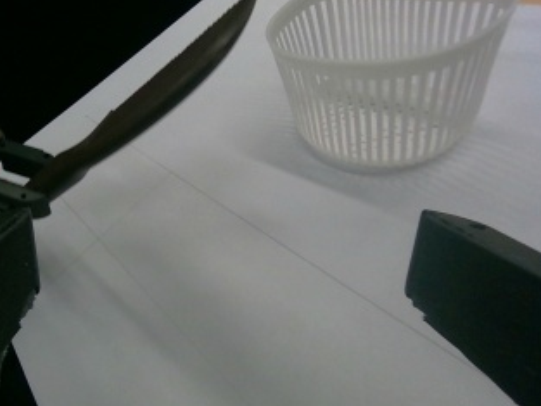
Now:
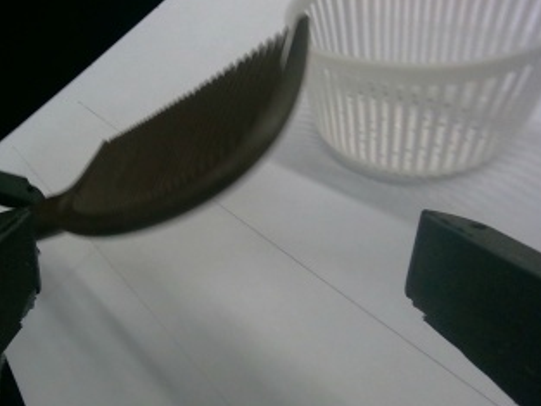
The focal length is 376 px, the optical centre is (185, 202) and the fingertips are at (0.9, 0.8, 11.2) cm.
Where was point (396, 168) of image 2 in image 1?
[366, 160]
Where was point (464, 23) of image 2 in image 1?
[418, 26]
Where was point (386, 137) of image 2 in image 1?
[355, 131]
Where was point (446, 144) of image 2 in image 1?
[406, 135]
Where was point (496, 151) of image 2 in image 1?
[453, 143]
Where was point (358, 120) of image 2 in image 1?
[330, 116]
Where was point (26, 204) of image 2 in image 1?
[39, 168]
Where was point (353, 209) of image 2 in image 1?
[330, 198]
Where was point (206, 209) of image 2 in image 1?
[198, 201]
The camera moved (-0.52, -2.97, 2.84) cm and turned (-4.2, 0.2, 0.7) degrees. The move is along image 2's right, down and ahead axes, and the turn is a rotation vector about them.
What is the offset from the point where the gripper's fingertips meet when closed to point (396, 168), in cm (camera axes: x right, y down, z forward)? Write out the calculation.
Same point in image 1: (366, 160)
Lens distortion: small
With the camera's turn undone = (366, 160) rotated by (4.2, -0.2, -0.7) degrees = (366, 130)
Parallax in y = 130 − 168 = -38 px
Pixels from centre = 130 − 202 = -72 px
Depth = (focal length × move down − pixels from centre × move ahead) / parallax = (376 × (-2.97) − (-72) × 2.84) / (-38) = (-1116.72 − (-204.48)) / (-38) = -912.24 / (-38) = 24.0 cm
Right of the camera ≈ 13.6 cm
Down from the camera ≈ -2.2 cm
From the fingertips = (right, down, depth) − fingertips = (13.6, -2.2, 24.0) − (0.9, 0.8, 11.2) = (12.7, -3.0, 12.8) cm
Is that point where the fingertips would close? no
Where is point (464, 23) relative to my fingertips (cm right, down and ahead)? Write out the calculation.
Same point in image 1: (418, 26)
Lens distortion: small
With the camera's turn undone = (418, 26) rotated by (4.2, -0.2, -0.7) degrees = (423, -11)
Parallax in x = 423 − 464 = -41 px
Pixels from centre = 423 − 185 = 238 px
Depth = (focal length × move right − pixels from centre × move ahead) / parallax = (376 × (-0.52) − 238 × 2.84) / (-41) = (-195.52 − 675.92) / (-41) = -871.44 / (-41) = 21.3 cm
Right of the camera ≈ 16.0 cm
Down from the camera ≈ -10.3 cm
From the fingertips = (right, down, depth) − fingertips = (16.0, -10.3, 21.3) − (0.9, 0.8, 11.2) = (15.1, -11.1, 10.1) cm
Is that point where the fingertips would close? no
